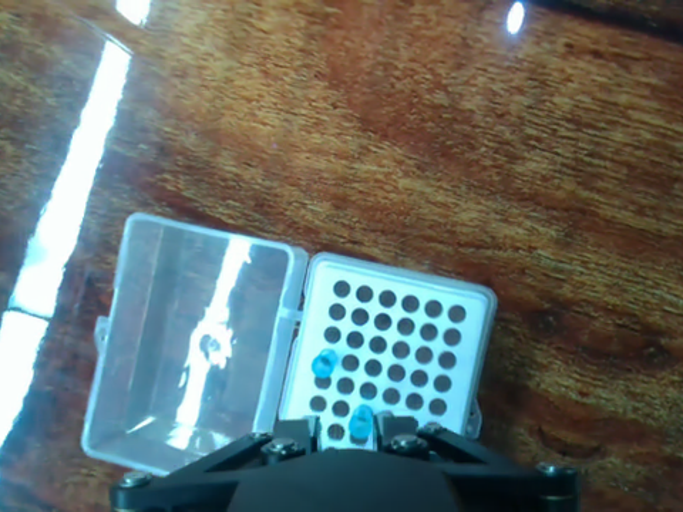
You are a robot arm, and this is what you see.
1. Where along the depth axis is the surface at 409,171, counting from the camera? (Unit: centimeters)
34cm.
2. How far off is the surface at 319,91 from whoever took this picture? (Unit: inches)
14in.
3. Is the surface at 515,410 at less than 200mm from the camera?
Nope.
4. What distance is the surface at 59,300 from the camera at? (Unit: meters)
0.36m.
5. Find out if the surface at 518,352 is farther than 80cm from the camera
Nope.
